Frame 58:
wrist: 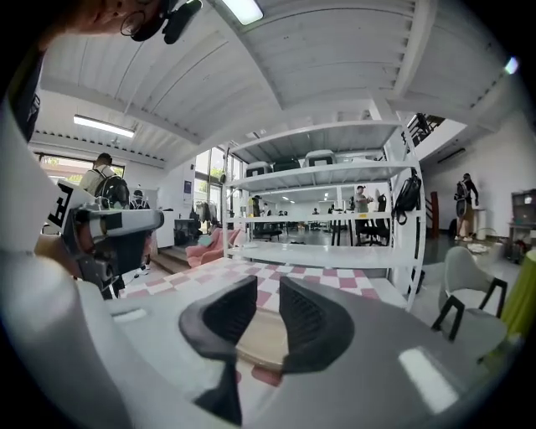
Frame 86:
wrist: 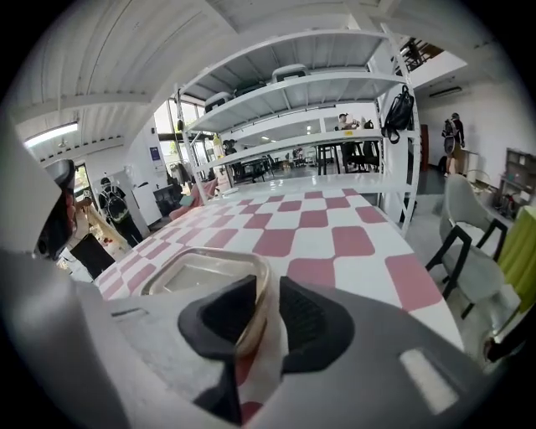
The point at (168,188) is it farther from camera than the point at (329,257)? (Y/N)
Y.
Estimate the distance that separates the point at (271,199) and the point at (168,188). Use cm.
About 455 cm.
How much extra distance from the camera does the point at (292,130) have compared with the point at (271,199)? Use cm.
About 568 cm.
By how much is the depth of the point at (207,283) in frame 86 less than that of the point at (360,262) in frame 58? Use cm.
76 cm.
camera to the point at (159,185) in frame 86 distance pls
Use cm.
About 332 cm.
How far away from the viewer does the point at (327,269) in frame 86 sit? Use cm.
About 16 cm.
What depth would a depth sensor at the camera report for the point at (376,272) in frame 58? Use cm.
About 128 cm.
